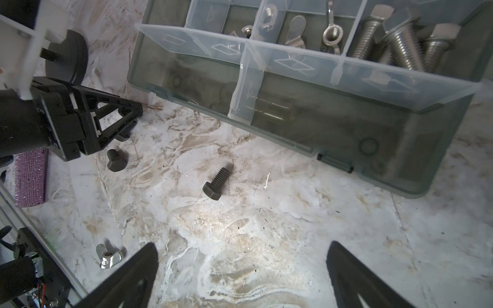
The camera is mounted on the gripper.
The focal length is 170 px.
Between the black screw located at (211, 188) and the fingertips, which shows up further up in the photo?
the black screw located at (211, 188)
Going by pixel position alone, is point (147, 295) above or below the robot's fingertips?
below
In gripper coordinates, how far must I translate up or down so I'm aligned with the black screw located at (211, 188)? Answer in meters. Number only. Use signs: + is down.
0.034
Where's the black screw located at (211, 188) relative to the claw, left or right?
left
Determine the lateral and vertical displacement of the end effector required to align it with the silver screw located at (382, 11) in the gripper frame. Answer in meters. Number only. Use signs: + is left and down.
-0.109, -0.120
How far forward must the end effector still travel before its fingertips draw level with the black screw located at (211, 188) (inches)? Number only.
3.8
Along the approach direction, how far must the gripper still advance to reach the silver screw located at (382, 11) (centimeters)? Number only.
10.6
